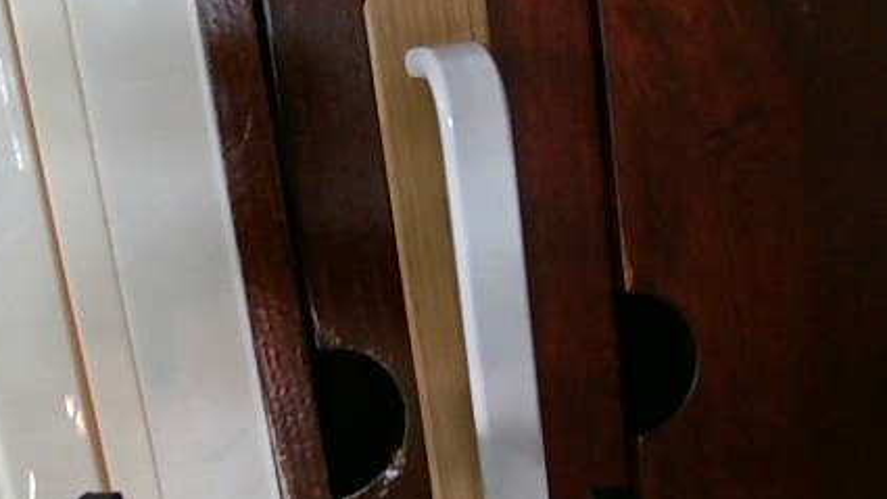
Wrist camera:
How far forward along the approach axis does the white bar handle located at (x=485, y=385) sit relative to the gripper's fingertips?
approximately 1.5 cm

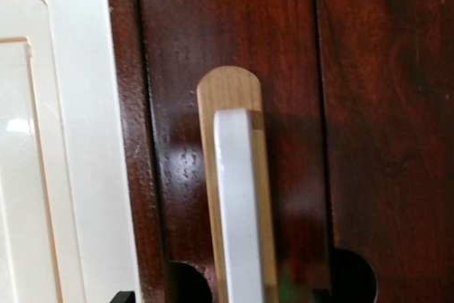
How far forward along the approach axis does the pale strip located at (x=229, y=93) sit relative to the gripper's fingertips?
approximately 1.2 cm

